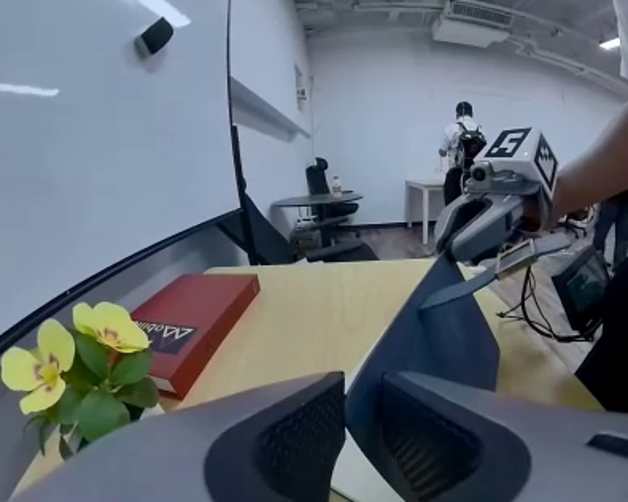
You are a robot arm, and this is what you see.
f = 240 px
sensor-to-cover seen at (444, 323) distance:
0.5 feet
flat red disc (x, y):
flat red disc not visible
